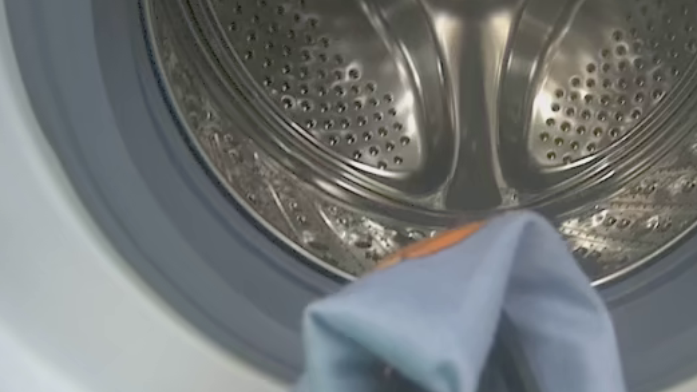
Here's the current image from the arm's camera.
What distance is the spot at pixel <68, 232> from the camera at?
26.4cm
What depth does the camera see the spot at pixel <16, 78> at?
23.3cm
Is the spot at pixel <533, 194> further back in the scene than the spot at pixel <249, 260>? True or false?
true
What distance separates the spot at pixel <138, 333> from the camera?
28.6cm
